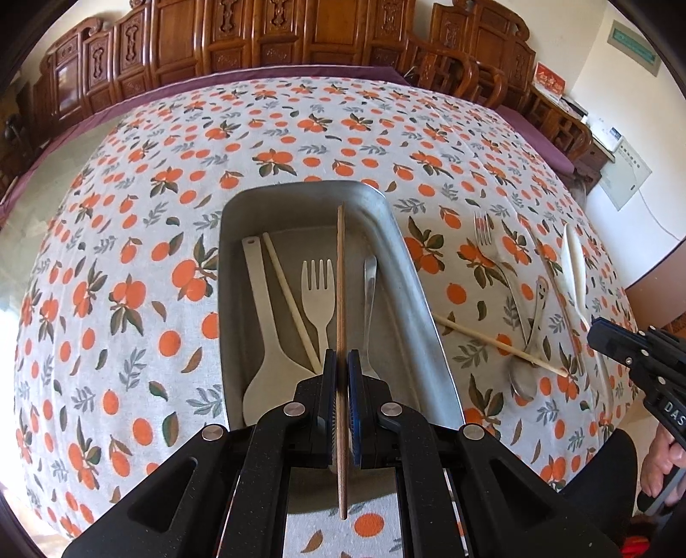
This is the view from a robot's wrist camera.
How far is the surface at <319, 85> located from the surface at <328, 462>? 0.601 m
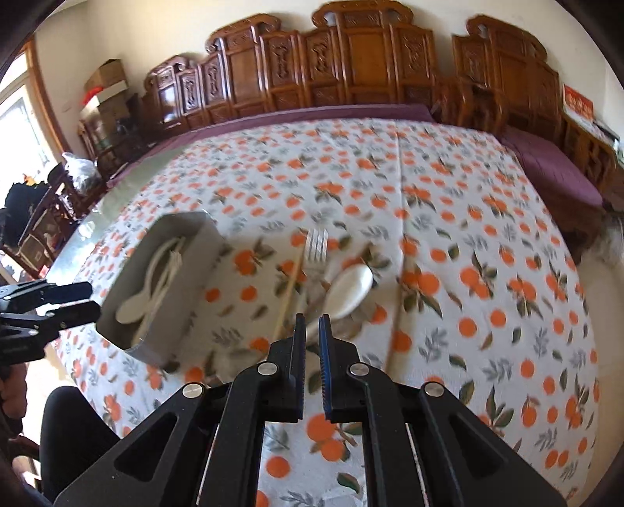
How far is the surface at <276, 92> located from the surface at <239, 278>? 1.281 m
